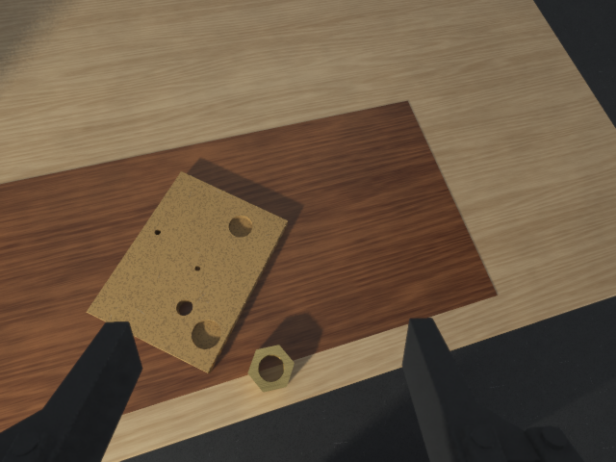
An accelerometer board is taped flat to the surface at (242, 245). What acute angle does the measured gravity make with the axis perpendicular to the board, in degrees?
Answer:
0
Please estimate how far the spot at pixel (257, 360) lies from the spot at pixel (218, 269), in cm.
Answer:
10
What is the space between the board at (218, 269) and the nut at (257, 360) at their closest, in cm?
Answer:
3
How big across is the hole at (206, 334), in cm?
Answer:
3
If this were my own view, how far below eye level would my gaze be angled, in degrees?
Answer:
69
